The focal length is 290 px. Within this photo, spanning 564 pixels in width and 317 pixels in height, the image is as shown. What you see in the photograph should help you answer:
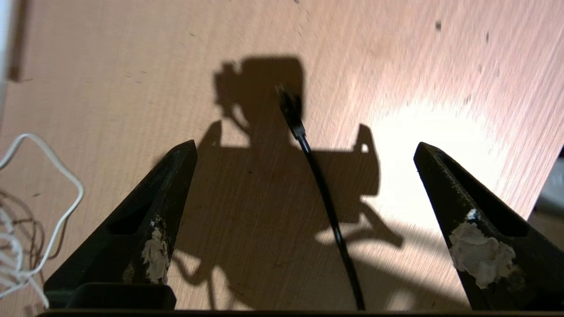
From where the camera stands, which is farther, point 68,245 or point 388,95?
point 68,245

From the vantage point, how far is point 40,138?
0.924ft

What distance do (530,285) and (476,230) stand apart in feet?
0.058

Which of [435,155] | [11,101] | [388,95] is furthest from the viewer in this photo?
[11,101]

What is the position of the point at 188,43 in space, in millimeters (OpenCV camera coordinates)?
(-77, -97, 233)

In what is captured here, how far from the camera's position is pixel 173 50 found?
0.778 ft

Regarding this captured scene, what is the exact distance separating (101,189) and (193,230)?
10.2cm

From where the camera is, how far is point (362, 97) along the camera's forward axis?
0.680ft

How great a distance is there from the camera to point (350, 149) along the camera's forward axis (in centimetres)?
21.4

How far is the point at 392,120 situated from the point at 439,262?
0.370 feet

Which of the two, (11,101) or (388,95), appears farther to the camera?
(11,101)

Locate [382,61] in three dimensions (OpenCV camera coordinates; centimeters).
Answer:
(7.1, -7.1, 20.2)

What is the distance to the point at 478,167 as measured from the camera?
0.196m

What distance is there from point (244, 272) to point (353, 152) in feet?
0.450

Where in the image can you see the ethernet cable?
[325, 198]

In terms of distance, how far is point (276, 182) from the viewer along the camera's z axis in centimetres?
22.9

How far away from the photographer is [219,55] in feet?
0.749

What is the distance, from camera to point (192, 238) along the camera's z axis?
0.833 ft
